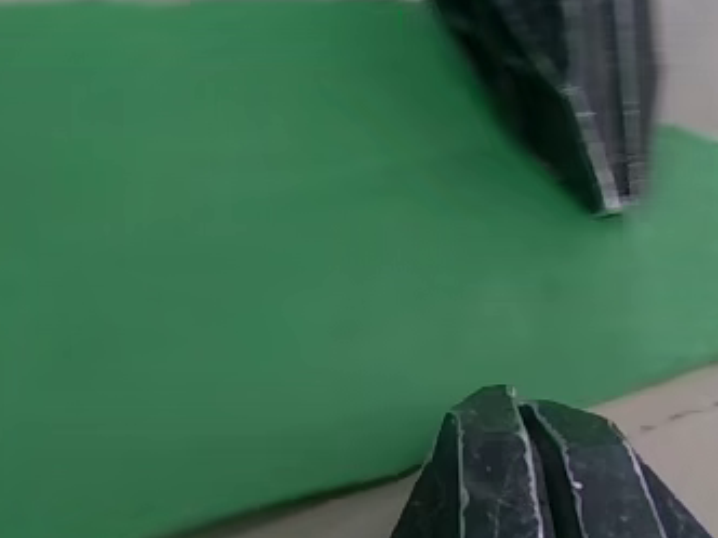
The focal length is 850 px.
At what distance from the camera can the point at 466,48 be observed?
142mm

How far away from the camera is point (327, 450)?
9.8 cm

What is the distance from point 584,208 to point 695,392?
36 millimetres

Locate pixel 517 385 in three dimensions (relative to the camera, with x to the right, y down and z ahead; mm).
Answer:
(20, 15, 105)

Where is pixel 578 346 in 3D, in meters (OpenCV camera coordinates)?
(0.029, 0.010, 0.111)

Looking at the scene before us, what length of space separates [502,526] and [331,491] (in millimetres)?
35

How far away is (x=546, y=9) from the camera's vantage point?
12.8 centimetres

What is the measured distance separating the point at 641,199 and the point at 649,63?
0.022 m

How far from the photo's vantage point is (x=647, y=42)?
5.15 inches

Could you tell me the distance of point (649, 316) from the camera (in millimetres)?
114

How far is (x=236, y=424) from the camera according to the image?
98mm

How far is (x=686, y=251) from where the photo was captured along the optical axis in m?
0.123

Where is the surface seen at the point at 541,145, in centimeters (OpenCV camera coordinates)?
(3.0, -2.0, 13.5)

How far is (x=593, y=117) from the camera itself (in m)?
0.127

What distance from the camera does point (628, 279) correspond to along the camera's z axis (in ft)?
0.393
